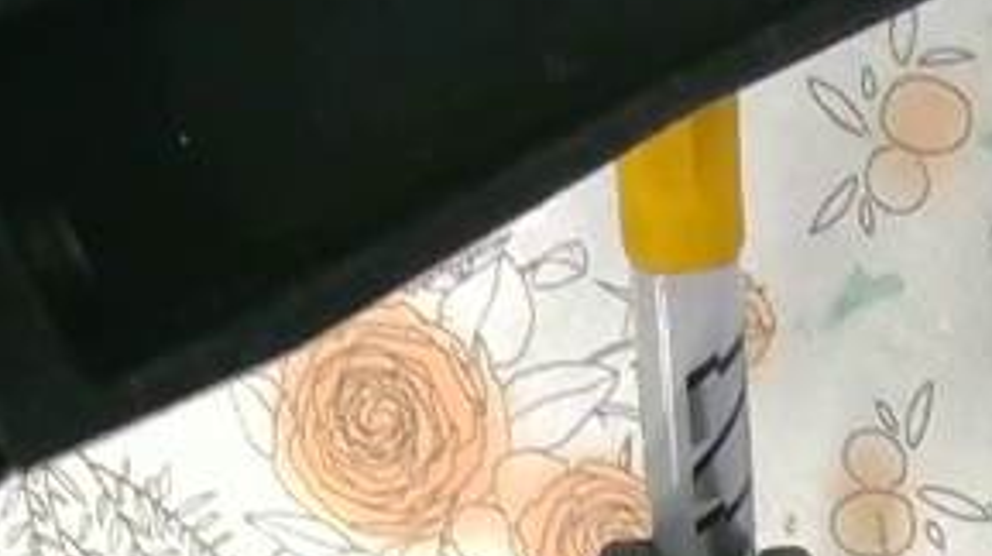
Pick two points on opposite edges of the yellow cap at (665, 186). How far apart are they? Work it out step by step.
Real span: about 1.0 cm
Edges: (615, 189), (739, 184)
Span in pixels = sqrt((739 - 615)^2 + (189 - 184)^2) = 124 px
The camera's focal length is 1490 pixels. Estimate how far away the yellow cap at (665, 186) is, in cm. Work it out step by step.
Depth = focal length * real span / span in pixels = 1490 * 1.0 / 124 = 12.0 cm
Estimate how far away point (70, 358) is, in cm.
7.9
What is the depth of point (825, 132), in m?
0.215
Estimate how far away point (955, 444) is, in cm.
22.0
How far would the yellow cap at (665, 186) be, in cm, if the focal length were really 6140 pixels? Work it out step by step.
Depth = focal length * real span / span in pixels = 6140 * 1.0 / 124 = 49.5 cm
